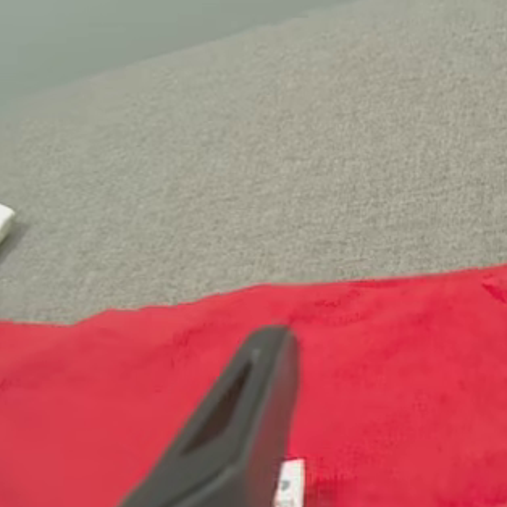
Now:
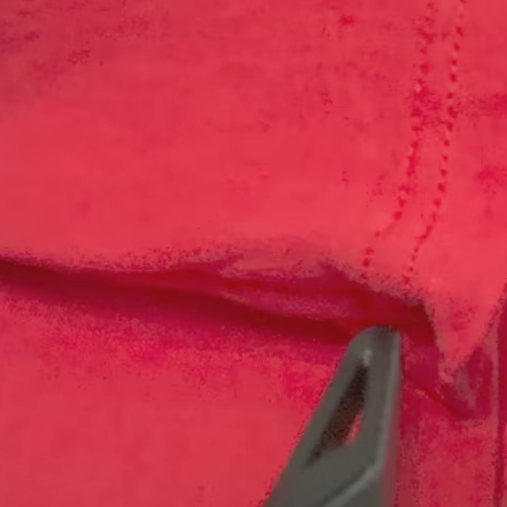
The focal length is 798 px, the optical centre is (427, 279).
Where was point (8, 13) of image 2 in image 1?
out of view
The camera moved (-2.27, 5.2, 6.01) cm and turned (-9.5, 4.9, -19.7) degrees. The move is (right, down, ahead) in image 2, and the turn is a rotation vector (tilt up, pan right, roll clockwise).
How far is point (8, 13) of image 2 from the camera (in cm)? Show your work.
Match in image 1: out of view, so can't triangulate
Depth by eye ~ 11.7 cm
